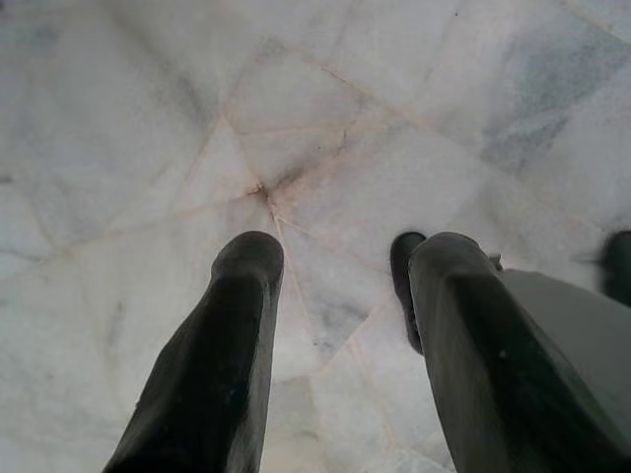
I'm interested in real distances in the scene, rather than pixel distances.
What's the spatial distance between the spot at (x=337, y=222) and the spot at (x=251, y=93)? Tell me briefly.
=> About 24.2 centimeters.
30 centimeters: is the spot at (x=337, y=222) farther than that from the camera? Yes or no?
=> Yes
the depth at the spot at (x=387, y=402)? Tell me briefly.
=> 63.5 centimeters from the camera.
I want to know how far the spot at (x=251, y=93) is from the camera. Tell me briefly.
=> 61.2 centimeters.
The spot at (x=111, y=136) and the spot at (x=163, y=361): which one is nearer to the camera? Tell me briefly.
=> Closer: the spot at (x=163, y=361)
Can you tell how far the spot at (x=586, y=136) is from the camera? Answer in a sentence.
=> That's 57.3 centimeters.
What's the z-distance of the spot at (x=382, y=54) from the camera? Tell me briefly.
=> 59.2 centimeters from the camera.
